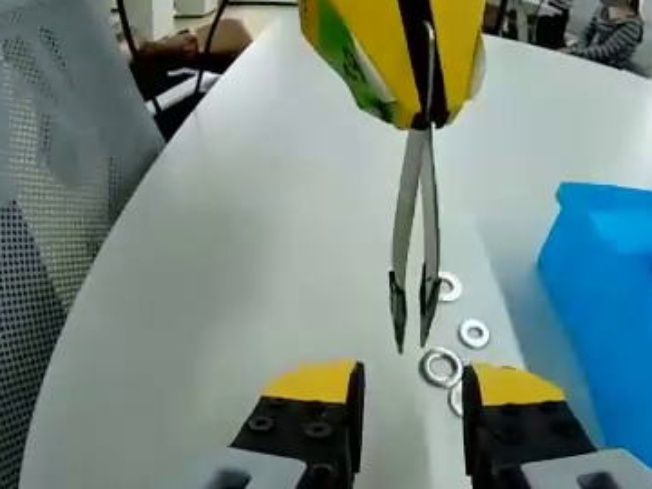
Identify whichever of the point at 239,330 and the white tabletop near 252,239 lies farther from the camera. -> The white tabletop near 252,239
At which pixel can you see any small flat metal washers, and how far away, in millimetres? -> 439,366, 154 mm
